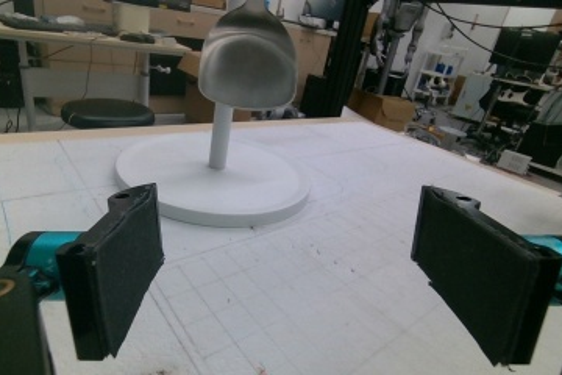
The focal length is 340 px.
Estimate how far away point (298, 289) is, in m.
0.235
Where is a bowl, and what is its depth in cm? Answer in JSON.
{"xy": [249, 53], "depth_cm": 28.8}
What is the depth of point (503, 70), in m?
3.319
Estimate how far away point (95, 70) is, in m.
2.020
